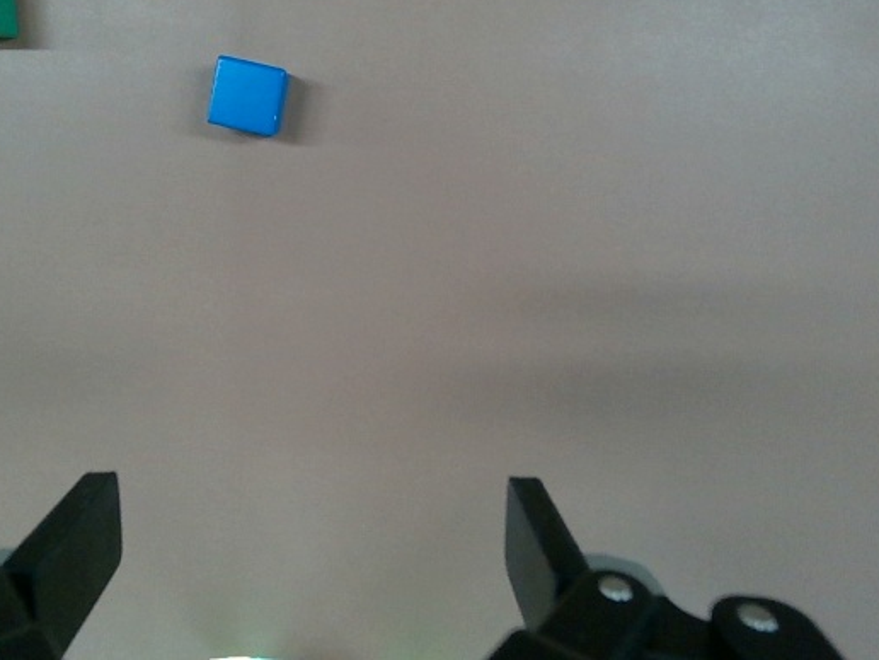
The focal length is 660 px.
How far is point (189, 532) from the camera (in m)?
0.600
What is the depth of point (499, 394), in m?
0.577
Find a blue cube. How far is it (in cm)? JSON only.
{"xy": [247, 89], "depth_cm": 48.1}
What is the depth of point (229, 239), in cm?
55.0
